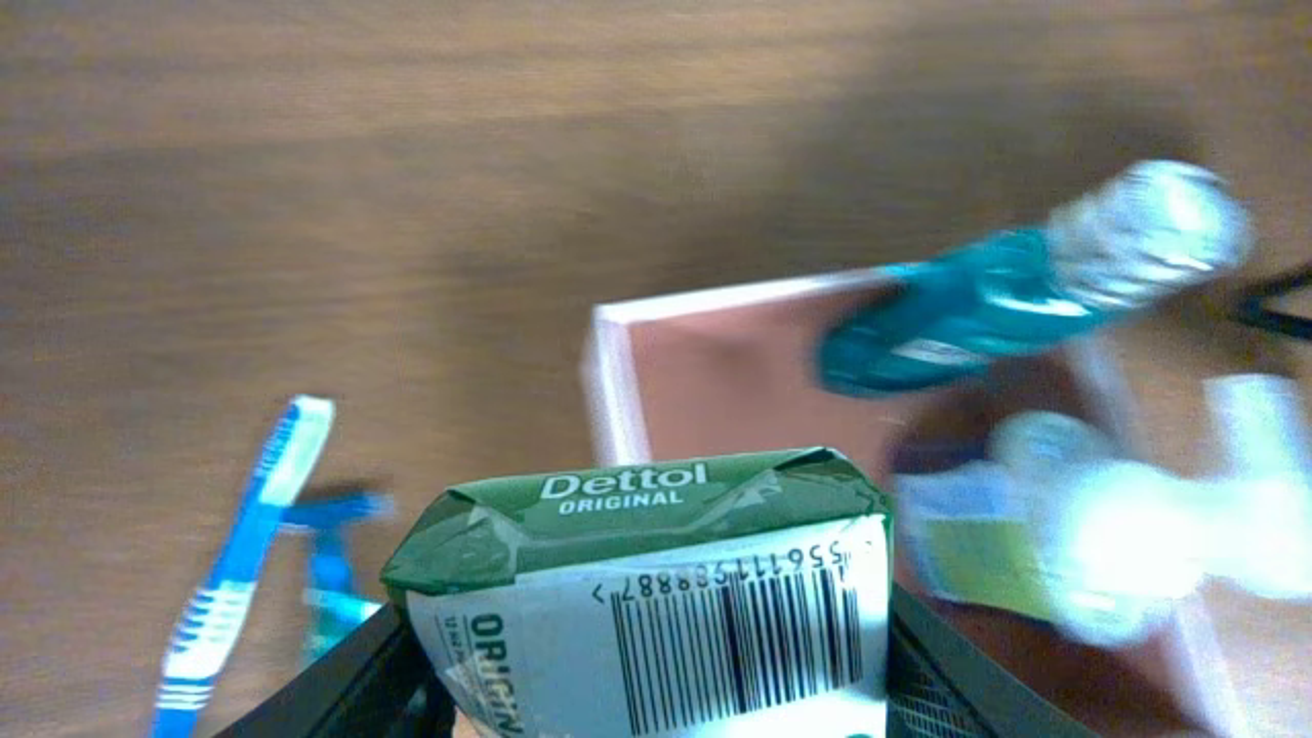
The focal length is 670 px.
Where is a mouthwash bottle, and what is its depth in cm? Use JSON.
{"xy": [1028, 288], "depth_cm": 22.0}
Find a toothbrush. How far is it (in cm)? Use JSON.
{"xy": [208, 628], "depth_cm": 27.1}
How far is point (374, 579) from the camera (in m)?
0.29
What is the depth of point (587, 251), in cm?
33.6
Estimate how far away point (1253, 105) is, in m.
0.43
